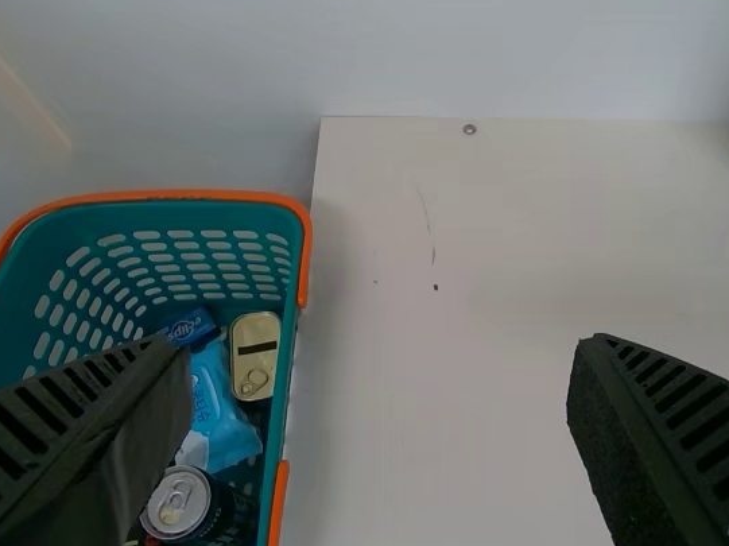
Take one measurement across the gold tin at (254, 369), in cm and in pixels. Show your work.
Real size ≈ 9.7 cm
Edges: (254, 313), (254, 401)
Size in pixels = 401 - 313 = 88 px
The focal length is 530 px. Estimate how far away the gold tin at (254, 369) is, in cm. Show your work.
Distance from the camera = focal length * real size / size in pixels = 530 * 9.7 / 88 = 58.4 cm
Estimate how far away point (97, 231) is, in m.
0.510
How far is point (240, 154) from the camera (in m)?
0.649
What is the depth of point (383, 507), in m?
0.413
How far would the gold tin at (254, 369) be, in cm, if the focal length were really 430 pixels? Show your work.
Distance from the camera = focal length * real size / size in pixels = 430 * 9.7 / 88 = 47.4 cm
